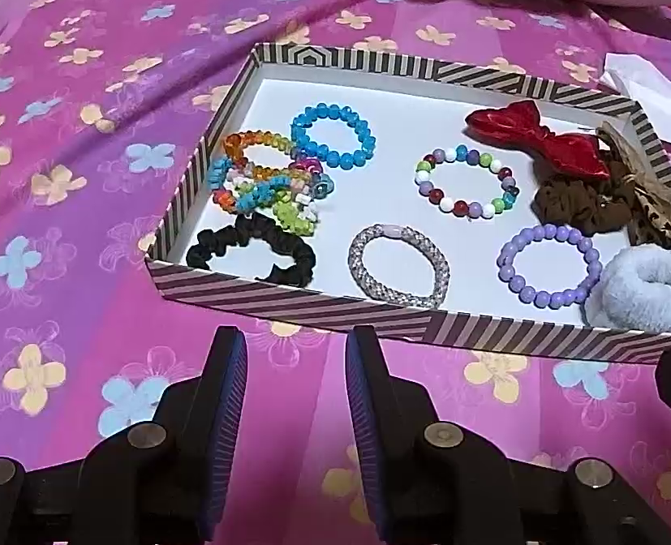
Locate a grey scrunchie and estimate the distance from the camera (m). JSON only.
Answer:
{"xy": [650, 289], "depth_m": 0.229}

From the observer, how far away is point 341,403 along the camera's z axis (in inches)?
9.66

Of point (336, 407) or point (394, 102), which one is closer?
point (336, 407)

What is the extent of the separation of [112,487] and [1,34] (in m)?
0.643

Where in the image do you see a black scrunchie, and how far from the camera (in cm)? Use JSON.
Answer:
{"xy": [254, 253], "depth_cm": 29.3}

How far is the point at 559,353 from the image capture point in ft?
0.829

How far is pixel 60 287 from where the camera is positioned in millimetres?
274

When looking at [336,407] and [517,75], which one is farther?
[517,75]

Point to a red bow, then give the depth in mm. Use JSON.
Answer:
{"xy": [540, 139], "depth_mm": 337}

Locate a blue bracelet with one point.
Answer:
[333,135]

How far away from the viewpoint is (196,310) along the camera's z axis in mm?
272

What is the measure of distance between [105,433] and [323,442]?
11.0cm

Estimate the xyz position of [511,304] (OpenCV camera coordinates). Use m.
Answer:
(0.103, 0.020, 0.280)

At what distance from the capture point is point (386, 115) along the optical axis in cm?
37.5

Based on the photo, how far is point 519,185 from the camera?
33.7 cm

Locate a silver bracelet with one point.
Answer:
(398, 265)

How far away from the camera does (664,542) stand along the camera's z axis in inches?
2.17

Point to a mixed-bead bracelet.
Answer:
(463, 184)

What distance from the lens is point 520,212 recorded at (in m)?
0.322

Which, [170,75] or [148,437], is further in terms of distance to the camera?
[170,75]

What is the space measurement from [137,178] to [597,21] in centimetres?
55.0

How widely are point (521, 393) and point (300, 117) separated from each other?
0.247 meters

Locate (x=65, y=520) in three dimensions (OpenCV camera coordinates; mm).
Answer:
(-43, 42, 66)
